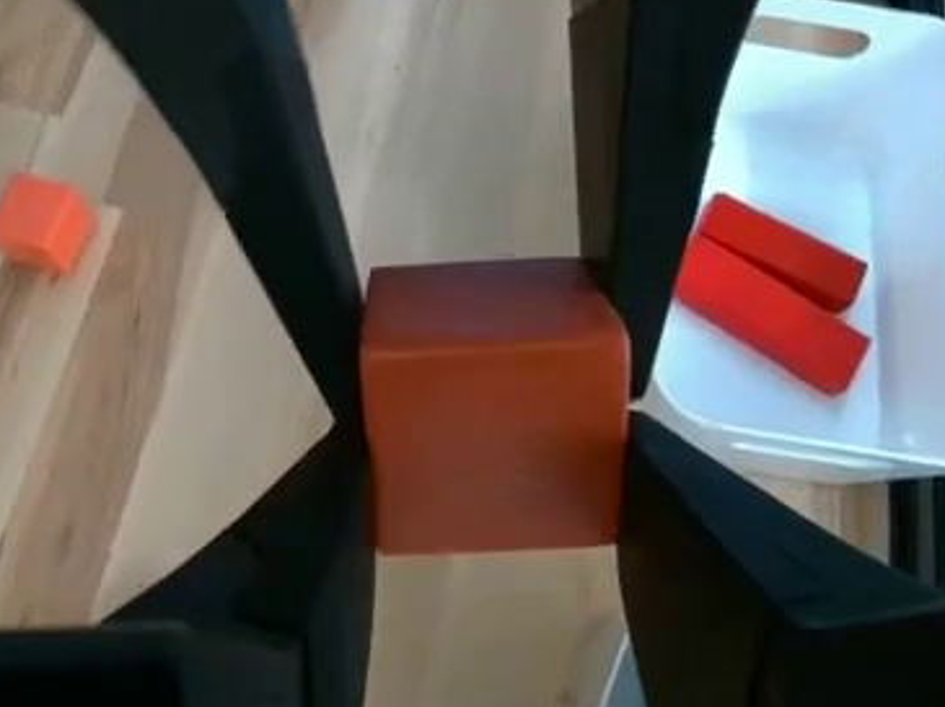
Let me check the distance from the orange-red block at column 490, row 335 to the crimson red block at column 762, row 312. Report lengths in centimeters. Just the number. 32.6
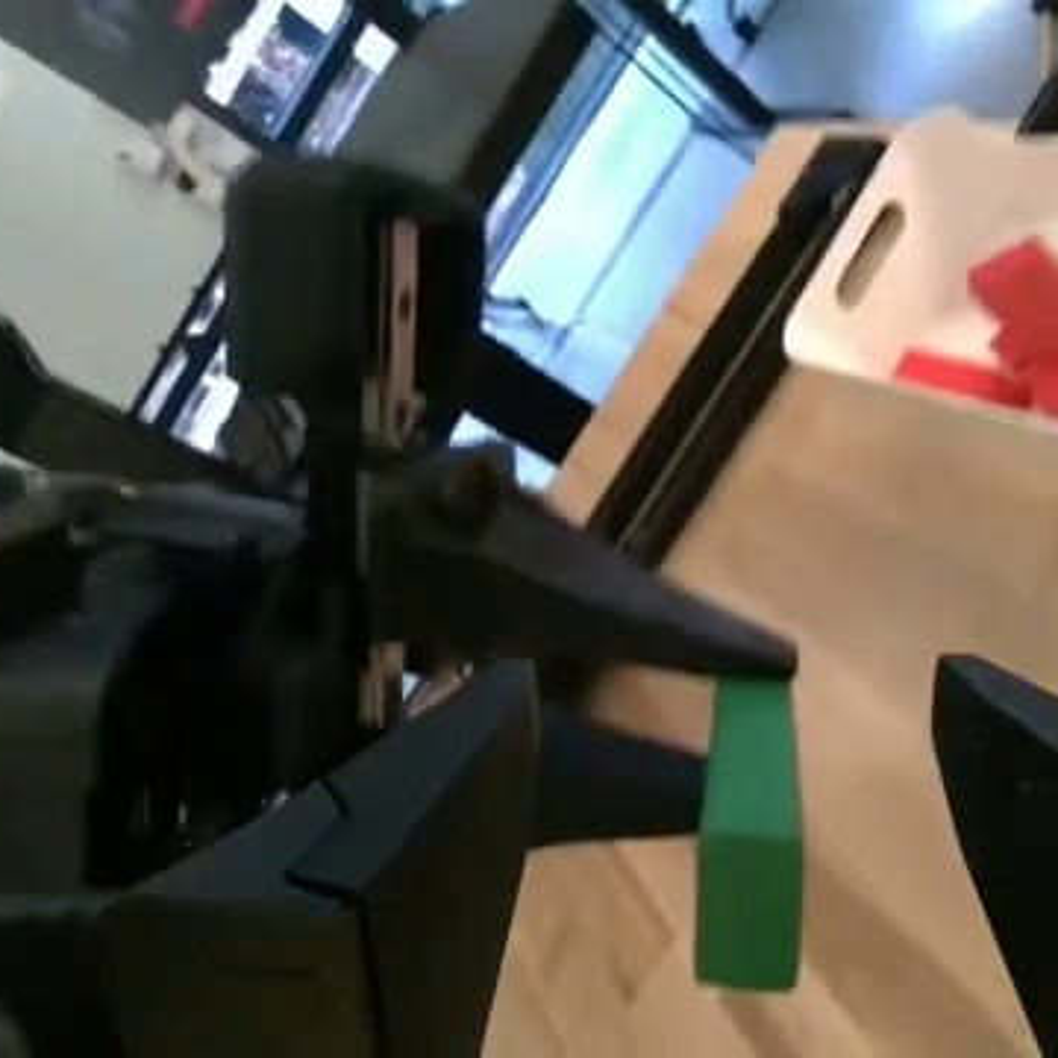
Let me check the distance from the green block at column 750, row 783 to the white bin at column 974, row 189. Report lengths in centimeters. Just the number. 41.3
